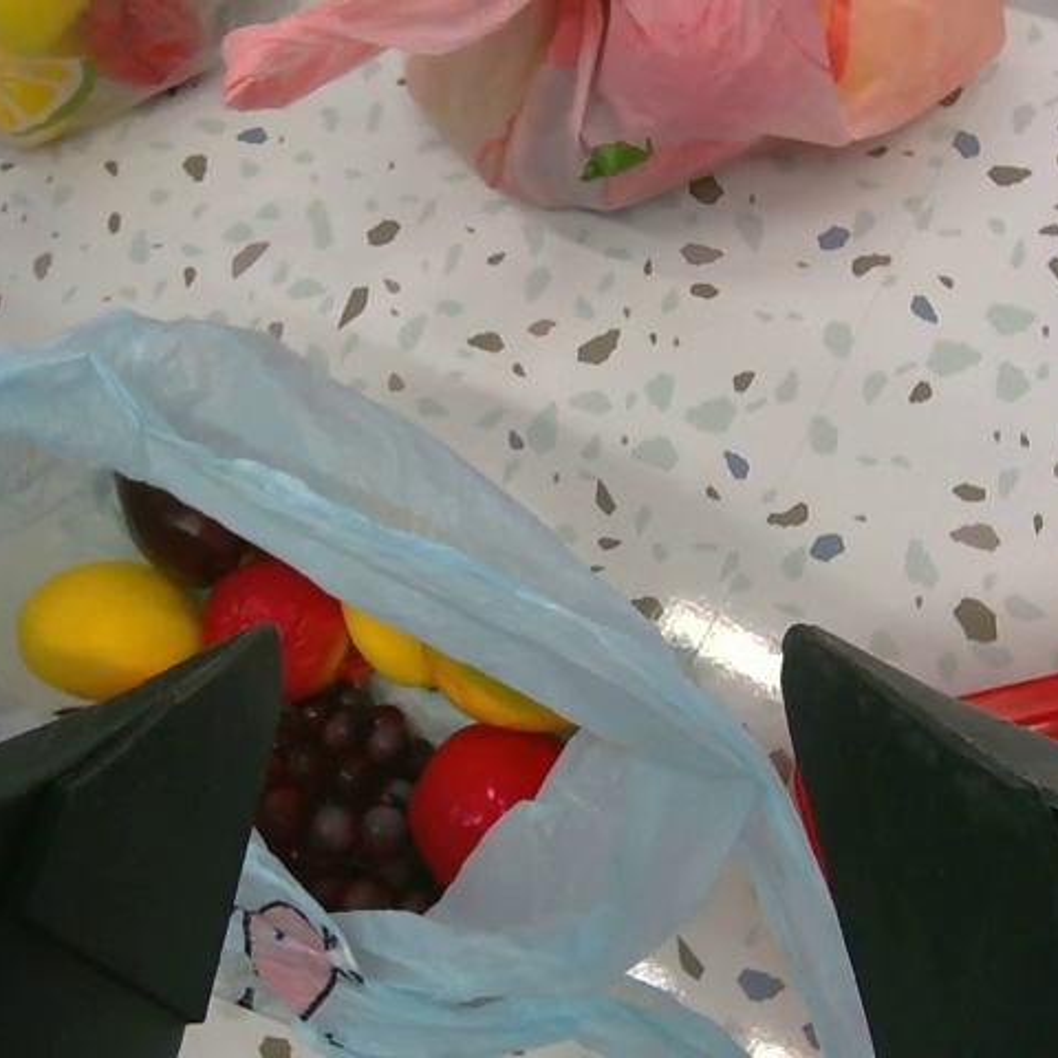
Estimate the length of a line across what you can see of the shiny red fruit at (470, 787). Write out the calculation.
Actual size ≈ 6.1 cm
Edges: (417, 842), (525, 732)
Size in pixels = √((525 − 417)² + (842 − 732)²) = 154 px
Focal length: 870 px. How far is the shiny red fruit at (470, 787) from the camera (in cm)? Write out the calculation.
Distance from the camera = focal length × actual size ÷ size in pixels = 870 × 6.1 ÷ 154 = 34.5 cm
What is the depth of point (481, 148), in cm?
44.0
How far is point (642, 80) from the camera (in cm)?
34.4
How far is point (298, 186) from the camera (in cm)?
48.8
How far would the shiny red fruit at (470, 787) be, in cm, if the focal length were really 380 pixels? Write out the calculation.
Distance from the camera = focal length × actual size ÷ size in pixels = 380 × 6.1 ÷ 154 = 15.1 cm
